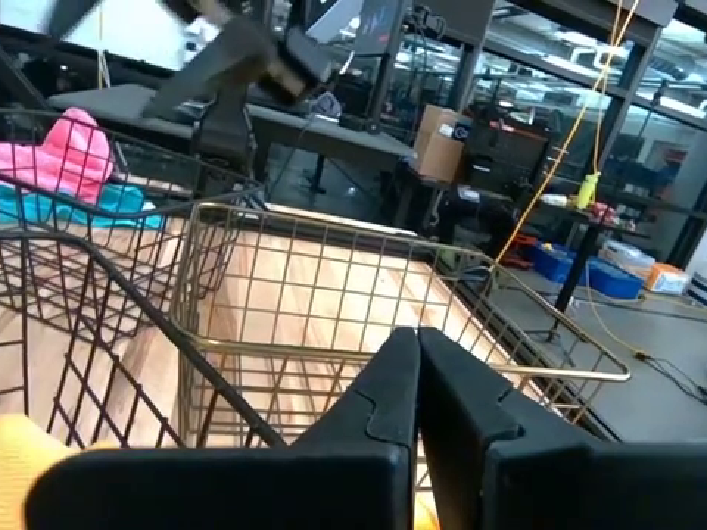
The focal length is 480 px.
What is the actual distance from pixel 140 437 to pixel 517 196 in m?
2.77

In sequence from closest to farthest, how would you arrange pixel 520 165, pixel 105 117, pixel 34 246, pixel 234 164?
pixel 34 246
pixel 234 164
pixel 105 117
pixel 520 165

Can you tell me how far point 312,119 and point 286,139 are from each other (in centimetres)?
13.3

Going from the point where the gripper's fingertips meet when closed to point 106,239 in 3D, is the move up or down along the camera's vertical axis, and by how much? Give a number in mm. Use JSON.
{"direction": "up", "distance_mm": 49}

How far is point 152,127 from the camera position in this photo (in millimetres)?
1067

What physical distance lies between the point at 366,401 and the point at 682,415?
2.85 metres

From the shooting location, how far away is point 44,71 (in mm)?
3369

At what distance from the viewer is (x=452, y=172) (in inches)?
111.25

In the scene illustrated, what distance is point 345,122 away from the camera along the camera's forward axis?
132.2 cm

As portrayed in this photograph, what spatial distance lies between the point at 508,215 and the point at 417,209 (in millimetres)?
589

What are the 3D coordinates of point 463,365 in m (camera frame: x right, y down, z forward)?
(0.019, 0.018, 0.082)

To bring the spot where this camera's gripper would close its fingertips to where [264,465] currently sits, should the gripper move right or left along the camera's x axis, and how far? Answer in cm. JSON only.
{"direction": "left", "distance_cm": 2.1}

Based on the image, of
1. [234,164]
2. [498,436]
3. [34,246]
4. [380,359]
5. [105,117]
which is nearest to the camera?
[498,436]

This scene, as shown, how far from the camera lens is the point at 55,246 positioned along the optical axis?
520mm

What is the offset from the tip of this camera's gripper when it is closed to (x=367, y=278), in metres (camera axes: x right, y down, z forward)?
(0.005, 0.001, 0.569)

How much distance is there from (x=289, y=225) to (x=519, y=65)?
309.5 centimetres

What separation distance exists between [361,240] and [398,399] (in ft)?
2.48

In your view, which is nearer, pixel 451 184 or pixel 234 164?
pixel 234 164

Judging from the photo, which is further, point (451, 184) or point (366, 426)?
point (451, 184)

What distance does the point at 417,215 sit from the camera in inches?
118.02

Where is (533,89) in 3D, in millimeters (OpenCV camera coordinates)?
(1276, -1243, 3311)

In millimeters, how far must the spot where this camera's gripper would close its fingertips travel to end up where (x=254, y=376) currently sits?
324

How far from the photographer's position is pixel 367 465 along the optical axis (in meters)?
0.03

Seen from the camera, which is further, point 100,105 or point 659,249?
point 659,249

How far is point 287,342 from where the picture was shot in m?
0.47

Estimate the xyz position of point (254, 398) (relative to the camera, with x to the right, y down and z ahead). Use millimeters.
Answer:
(-79, 106, 382)

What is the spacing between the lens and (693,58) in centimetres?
330.8
